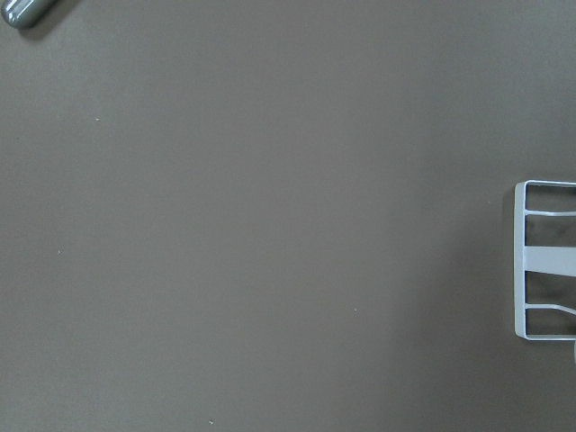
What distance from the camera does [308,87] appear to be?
0.362 m

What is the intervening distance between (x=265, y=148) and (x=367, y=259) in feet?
0.421

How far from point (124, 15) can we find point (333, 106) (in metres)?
0.198

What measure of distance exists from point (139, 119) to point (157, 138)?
2.3 cm

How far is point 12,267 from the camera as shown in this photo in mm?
347

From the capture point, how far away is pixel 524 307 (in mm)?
345

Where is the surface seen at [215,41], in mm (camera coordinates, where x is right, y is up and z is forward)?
(-63, 153, 362)

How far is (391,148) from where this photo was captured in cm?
36.0

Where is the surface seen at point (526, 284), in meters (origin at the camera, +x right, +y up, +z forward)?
(0.201, -0.056, 0.353)

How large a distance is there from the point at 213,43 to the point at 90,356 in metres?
0.283

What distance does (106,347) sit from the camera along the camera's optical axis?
0.345 metres

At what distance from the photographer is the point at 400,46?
36.5cm

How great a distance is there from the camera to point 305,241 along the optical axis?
353 millimetres

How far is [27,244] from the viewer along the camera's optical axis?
34.8 centimetres

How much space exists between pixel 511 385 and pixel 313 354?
16.8 centimetres

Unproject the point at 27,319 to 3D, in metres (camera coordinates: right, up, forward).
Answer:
(-0.216, -0.083, 0.345)

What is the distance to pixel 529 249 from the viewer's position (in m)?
0.338

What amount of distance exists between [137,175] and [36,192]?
0.085 m
